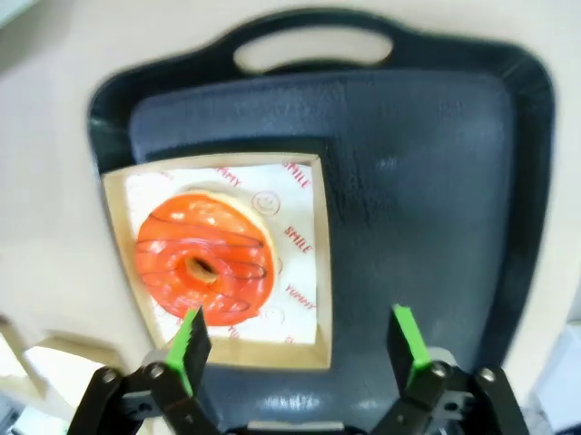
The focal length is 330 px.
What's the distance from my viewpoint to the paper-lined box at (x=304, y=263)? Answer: 21.0 cm
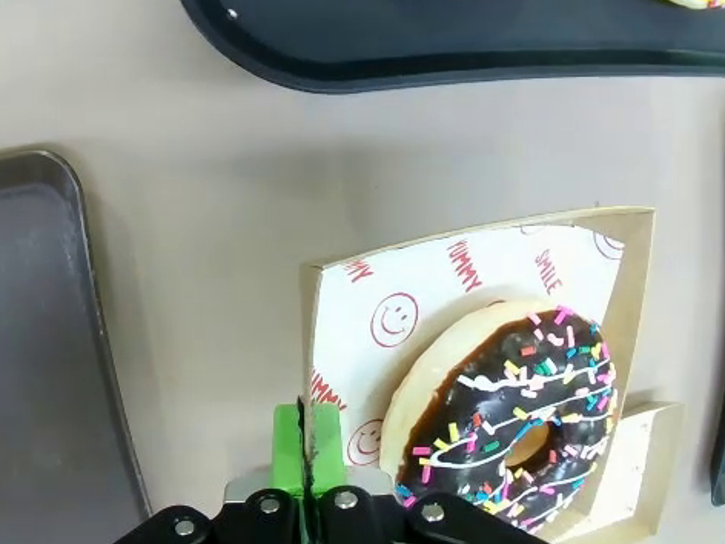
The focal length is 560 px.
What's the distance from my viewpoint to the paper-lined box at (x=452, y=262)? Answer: 15.8 cm
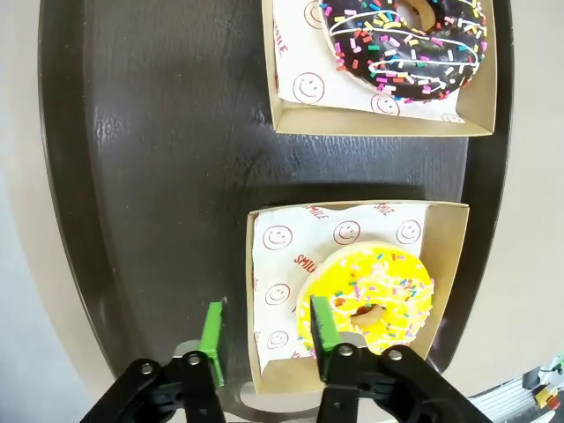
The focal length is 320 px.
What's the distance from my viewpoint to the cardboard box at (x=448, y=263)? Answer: 19.4 cm
